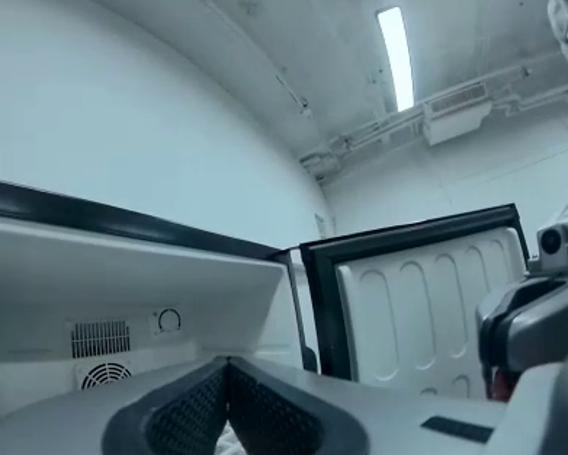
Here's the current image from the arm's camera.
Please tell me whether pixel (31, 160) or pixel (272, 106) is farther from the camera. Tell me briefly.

Probably pixel (272, 106).

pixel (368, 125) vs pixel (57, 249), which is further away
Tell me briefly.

Probably pixel (368, 125).

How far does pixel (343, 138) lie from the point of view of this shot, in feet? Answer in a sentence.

I'd estimate 9.4 feet.

